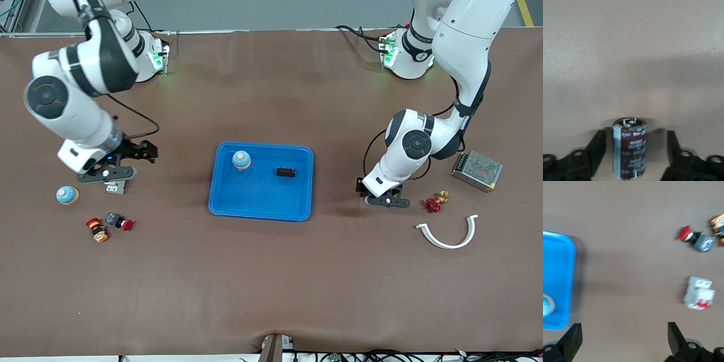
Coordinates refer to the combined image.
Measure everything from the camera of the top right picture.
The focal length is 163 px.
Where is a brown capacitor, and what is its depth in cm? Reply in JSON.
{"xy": [630, 153], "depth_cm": 13.4}
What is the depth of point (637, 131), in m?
0.135
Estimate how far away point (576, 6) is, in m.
0.146
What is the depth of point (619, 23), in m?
0.149
